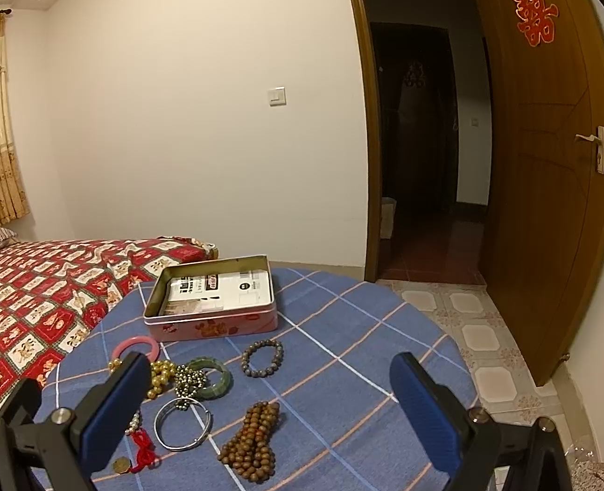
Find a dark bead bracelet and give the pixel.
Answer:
(263, 359)

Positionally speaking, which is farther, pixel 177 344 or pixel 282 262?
pixel 282 262

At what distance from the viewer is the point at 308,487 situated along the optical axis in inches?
7.19

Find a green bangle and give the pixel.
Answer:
(214, 377)

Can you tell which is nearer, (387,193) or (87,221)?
(87,221)

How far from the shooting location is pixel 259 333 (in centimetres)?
39.4

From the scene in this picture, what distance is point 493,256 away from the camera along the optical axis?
1.449 meters

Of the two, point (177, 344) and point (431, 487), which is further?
point (177, 344)

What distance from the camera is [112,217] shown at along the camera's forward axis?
1.814 m

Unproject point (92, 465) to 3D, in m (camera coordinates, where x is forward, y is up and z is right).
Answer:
(0.045, -0.060, -0.057)

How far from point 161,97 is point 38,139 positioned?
1.291m

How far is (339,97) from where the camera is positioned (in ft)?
4.179

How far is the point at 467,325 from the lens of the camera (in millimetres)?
1212

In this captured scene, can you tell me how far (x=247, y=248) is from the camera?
1.713 m

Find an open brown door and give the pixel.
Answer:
(557, 188)

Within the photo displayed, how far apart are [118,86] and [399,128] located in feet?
8.234

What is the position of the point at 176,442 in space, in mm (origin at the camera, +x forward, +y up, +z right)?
(222, -203, -126)

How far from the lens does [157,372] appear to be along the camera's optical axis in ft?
0.989

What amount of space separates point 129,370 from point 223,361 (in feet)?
0.938

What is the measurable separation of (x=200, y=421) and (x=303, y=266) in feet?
4.762
